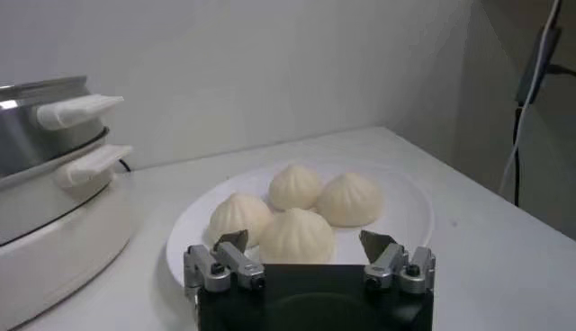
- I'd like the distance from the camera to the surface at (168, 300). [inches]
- roughly 11.9 in
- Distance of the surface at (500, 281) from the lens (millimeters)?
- roughly 270 mm
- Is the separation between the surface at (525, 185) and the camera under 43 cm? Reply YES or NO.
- NO
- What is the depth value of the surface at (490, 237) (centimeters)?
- roughly 31.9 cm
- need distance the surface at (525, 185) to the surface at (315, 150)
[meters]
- roughly 0.562 m
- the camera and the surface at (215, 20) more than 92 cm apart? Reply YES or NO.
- NO
